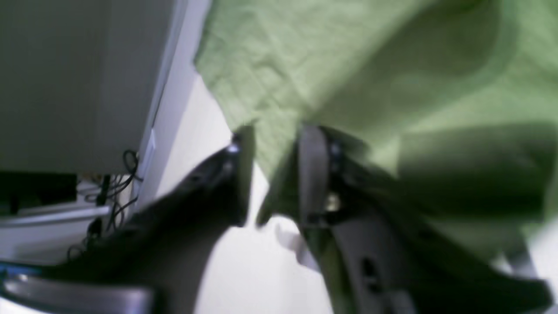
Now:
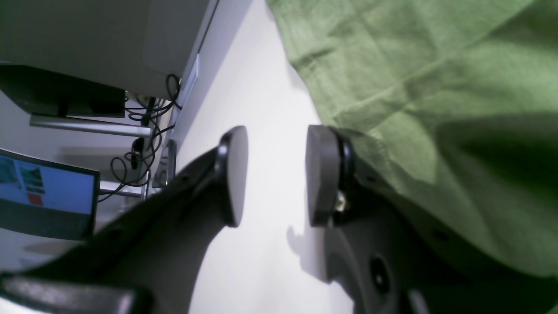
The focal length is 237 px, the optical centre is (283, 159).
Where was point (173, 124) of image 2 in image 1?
[136, 196]
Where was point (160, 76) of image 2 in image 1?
[117, 154]
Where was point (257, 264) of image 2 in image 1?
[239, 301]
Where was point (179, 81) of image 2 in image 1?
[136, 154]
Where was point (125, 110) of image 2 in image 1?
[78, 193]
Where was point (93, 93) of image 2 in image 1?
[42, 184]
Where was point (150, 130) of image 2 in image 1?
[108, 208]
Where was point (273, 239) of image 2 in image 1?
[248, 273]
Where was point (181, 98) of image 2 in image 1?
[140, 170]
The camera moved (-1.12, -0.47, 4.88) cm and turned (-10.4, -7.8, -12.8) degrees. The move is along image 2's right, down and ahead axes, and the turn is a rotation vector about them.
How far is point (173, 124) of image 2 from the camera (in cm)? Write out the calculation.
Same point in image 1: (136, 196)
Lens distortion: small
With the camera's turn undone = (136, 196) rotated by (10.4, 7.8, 12.8) degrees = (178, 124)
Disparity in x = 178 − 173 = 5 px, too small to triangulate
Depth by eye ≈ 65.5 cm
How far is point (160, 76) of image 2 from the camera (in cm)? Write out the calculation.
Same point in image 1: (117, 154)
Lens distortion: small
With the camera's turn undone = (117, 154) rotated by (10.4, 7.8, 12.8) degrees = (166, 81)
Disparity in x = 166 − 160 = 6 px, too small to triangulate
Depth by eye ≈ 56.8 cm
